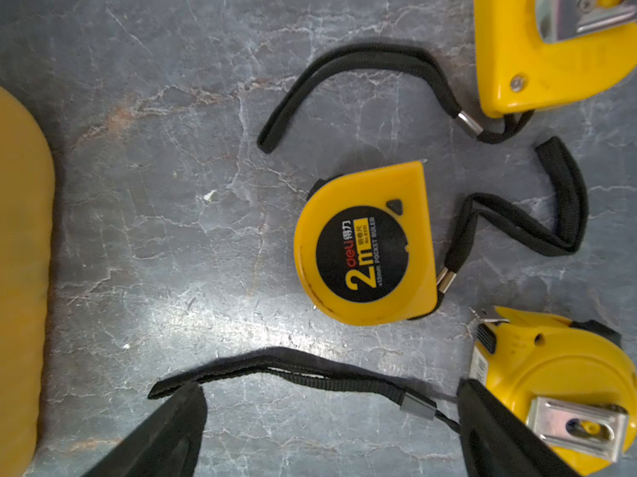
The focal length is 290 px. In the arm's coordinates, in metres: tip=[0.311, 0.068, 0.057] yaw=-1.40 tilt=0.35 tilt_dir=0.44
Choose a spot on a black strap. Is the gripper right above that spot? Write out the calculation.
Black strap: pixel (412, 60)
Going straight down, the gripper lands at: (339, 336)
Error right in the picture ≈ 0.029 m
Error up in the picture ≈ 0.119 m
Picture right, in the arm's axes = (cos(yaw), sin(yaw)) = (cos(-1.40), sin(-1.40)) = (0.170, -0.985)
Picture up, in the arm's axes = (-sin(yaw), cos(yaw)) = (0.985, 0.170)
Move = error right × picture right + error up × picture up = 0.029 × (0.170, -0.985) + 0.119 × (0.985, 0.170) = (0.122, -0.008) m
Goal = tip + move = (0.311, 0.068) + (0.122, -0.008) = (0.433, 0.060) m
Distance to move = √(0.122² + (-0.008)²) = 0.122 m
Lined up (within 0.02 m)? 0.122 ≥ 0.02, so no
